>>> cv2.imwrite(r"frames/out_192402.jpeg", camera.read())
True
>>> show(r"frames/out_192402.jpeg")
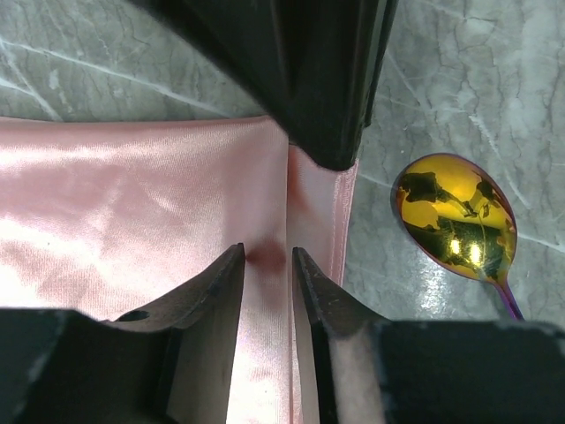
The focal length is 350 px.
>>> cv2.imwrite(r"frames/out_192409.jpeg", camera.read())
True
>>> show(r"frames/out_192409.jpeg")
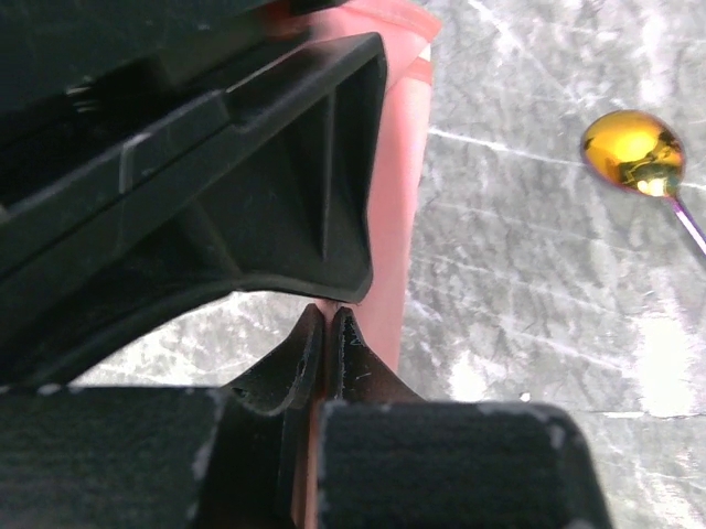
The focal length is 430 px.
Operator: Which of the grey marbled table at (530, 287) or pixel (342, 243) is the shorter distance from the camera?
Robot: Pixel (342, 243)
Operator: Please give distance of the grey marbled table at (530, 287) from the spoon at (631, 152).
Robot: Approximately 0.089 meters
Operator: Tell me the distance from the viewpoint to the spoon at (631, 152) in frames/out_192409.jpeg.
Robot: Approximately 0.226 meters
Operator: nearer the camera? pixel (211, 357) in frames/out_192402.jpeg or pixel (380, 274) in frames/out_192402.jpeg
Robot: Pixel (211, 357) in frames/out_192402.jpeg
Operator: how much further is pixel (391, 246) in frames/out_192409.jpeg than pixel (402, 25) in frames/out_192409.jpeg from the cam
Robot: Approximately 0.021 meters
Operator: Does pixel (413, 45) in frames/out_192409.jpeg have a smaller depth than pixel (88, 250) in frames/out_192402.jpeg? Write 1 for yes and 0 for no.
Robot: 1
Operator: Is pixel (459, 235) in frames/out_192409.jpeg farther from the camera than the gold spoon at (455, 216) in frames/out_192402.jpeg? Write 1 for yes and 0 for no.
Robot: 1
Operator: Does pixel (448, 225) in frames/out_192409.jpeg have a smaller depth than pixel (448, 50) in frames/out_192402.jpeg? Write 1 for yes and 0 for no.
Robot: 0
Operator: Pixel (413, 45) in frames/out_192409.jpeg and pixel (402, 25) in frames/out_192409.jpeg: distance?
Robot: Approximately 0.007 meters
